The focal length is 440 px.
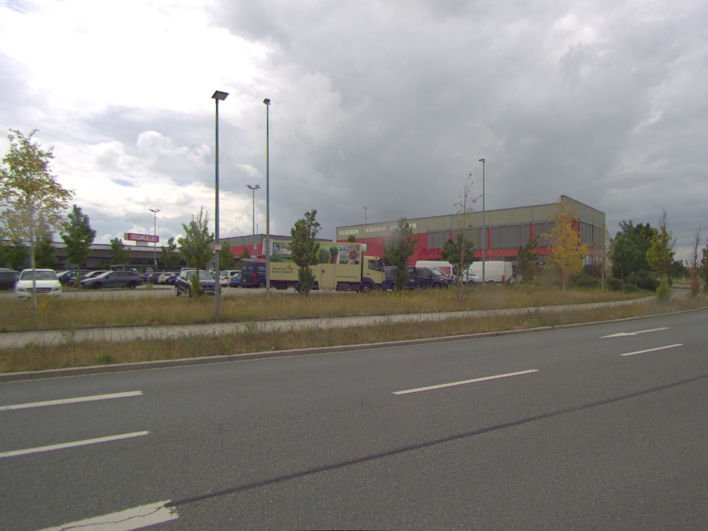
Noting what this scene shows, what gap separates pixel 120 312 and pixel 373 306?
31.2ft

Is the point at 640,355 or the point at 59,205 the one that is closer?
the point at 640,355

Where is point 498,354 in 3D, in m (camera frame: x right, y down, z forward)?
(2.84, 1.69, 8.66)

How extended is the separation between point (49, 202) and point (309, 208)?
13.5m

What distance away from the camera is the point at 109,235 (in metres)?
73.1

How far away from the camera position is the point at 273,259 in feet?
93.2

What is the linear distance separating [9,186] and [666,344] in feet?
59.2

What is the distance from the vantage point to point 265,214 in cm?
2382

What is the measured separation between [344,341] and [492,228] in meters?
64.6

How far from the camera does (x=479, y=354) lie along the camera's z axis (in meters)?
8.61

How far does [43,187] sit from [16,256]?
39361mm

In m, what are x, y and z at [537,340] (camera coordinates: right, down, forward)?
(4.44, 1.75, 10.67)

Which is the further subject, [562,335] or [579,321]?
[579,321]

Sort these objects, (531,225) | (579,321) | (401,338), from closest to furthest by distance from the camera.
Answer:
(401,338), (579,321), (531,225)

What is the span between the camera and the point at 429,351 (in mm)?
8962

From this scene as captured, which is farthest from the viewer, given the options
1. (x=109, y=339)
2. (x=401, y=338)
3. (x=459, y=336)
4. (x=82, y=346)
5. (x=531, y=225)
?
(x=531, y=225)

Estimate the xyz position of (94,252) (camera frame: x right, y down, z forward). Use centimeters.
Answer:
(-4630, -227, 7676)

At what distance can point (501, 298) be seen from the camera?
23.8 meters

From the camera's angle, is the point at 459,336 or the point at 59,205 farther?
the point at 59,205

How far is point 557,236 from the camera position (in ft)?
104

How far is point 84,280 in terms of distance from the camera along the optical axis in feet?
109

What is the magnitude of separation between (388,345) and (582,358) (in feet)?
12.7

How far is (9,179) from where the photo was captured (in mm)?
12557
